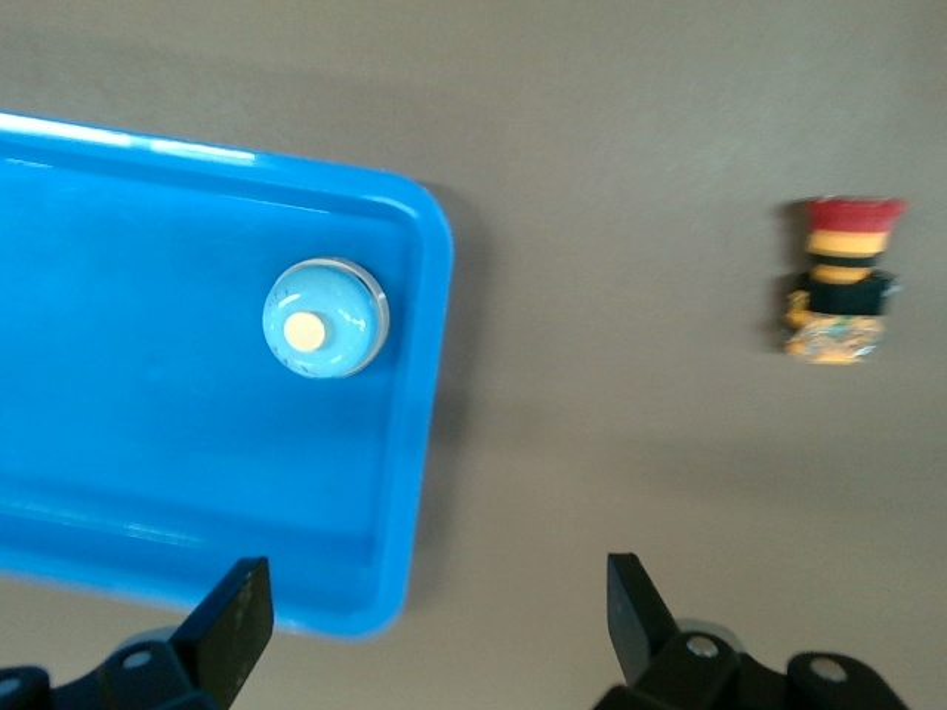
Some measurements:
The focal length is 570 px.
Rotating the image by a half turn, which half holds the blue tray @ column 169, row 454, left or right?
right
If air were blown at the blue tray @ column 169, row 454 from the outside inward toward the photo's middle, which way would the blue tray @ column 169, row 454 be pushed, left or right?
right
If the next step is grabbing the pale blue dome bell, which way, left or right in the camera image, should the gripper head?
left
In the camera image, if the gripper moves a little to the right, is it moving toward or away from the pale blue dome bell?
away from
